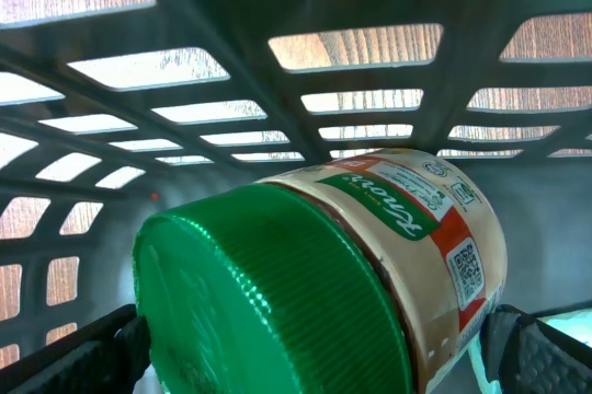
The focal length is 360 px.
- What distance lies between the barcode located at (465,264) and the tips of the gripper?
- 41 millimeters.
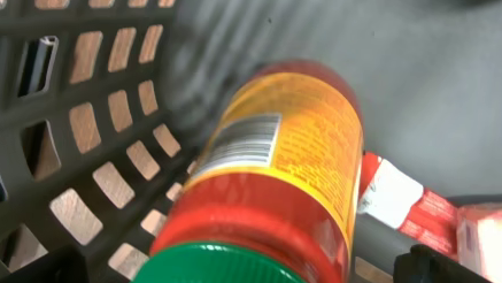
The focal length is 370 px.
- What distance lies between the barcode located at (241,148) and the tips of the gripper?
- 30 millimeters.
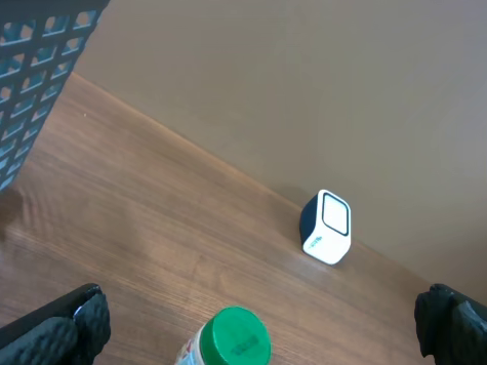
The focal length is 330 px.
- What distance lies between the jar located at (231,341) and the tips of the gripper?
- 137 millimeters.
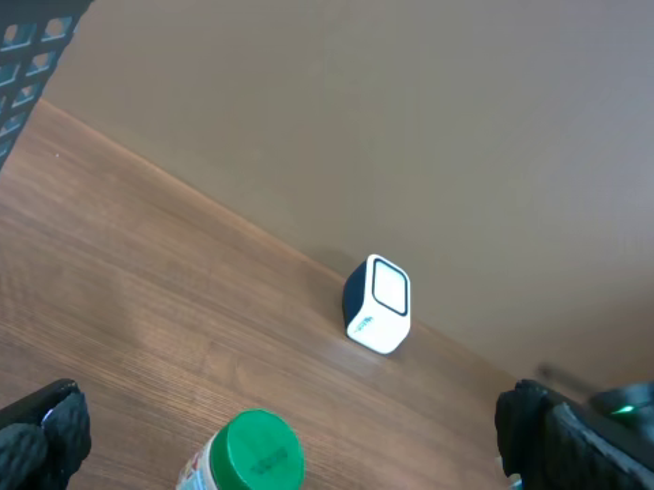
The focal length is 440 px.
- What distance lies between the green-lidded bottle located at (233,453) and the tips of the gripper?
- 134 millimeters.
